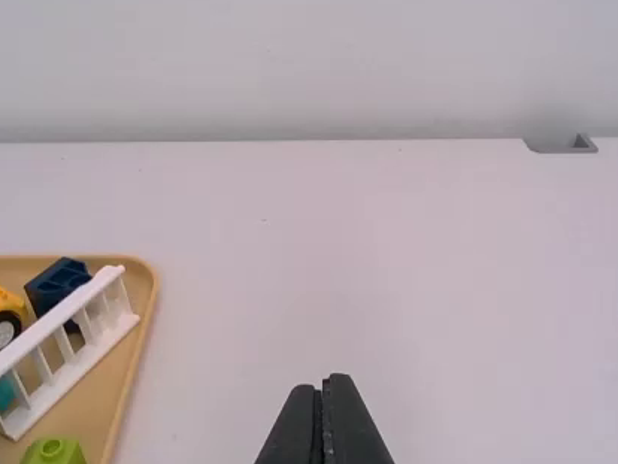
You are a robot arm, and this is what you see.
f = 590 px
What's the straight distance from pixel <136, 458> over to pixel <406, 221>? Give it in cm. Approx. 25.6 cm.
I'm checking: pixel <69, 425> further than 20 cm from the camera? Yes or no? Yes.
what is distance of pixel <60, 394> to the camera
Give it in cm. Approx. 31.6 cm.
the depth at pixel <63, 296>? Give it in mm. Approx. 344 mm.
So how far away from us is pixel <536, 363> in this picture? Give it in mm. Approx. 340 mm.
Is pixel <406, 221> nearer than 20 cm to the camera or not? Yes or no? No.
